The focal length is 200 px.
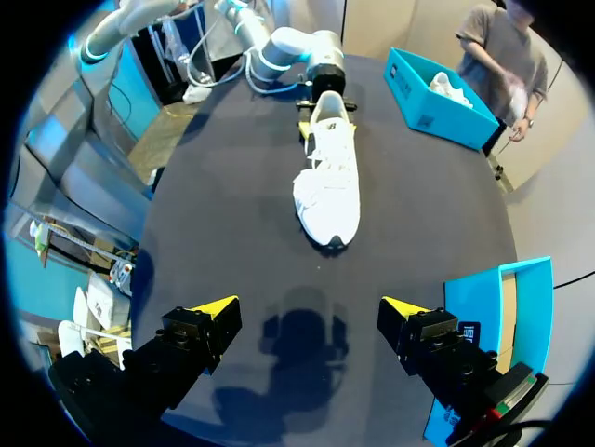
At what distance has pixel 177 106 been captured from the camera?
169.3cm

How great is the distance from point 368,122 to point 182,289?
1.864ft

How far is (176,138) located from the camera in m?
1.466

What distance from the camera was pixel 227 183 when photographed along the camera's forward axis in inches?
14.48

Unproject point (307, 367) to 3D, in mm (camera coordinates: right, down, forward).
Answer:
(-6, 220, 256)

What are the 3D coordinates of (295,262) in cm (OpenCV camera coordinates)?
(-2.6, 5.4, 31.7)

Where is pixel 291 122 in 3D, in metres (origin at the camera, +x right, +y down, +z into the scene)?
(-0.048, -0.263, 0.432)

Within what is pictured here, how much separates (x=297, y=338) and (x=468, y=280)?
295mm

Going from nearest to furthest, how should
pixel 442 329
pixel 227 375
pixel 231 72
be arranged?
pixel 442 329 < pixel 227 375 < pixel 231 72

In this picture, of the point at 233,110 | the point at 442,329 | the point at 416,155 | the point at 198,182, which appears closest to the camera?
the point at 442,329

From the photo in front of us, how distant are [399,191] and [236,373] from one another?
461 mm

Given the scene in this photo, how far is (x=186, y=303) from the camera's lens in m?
0.283

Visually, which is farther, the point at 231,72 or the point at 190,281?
the point at 231,72

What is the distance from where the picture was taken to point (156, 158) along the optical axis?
1.383 m

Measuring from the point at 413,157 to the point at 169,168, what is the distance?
0.609 meters

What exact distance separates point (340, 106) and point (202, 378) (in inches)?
22.46

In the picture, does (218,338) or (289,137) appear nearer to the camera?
(218,338)

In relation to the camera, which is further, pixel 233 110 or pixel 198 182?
pixel 233 110

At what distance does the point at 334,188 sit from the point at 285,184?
0.118 m

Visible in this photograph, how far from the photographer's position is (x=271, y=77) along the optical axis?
16.66 inches

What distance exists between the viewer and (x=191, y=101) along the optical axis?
161.2 centimetres

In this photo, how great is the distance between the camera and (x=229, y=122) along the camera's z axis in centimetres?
43.7

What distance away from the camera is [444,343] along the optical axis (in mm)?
56
